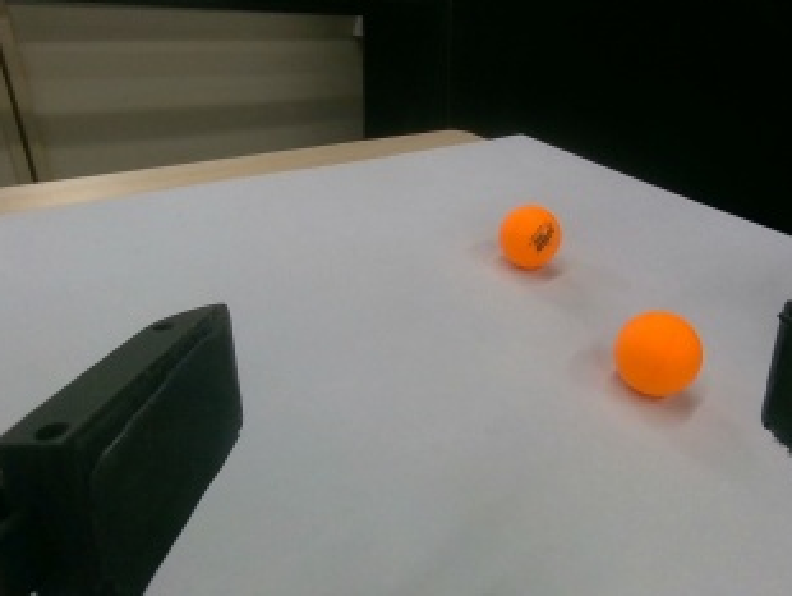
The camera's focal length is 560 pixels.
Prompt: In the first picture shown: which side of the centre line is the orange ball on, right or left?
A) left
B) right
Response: B) right

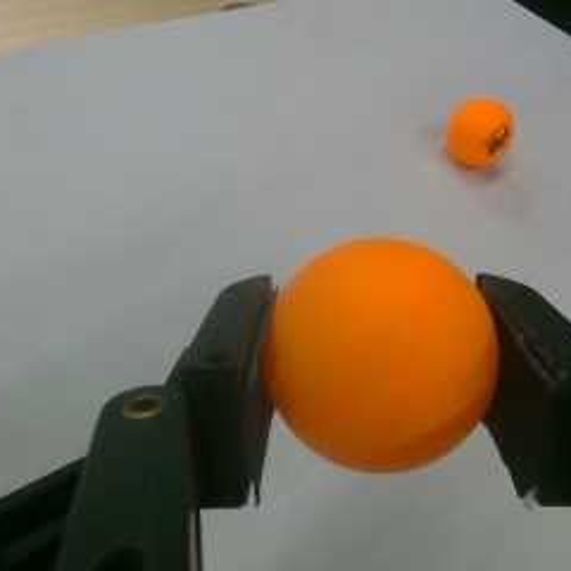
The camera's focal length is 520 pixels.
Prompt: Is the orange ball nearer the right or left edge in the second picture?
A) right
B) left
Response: A) right

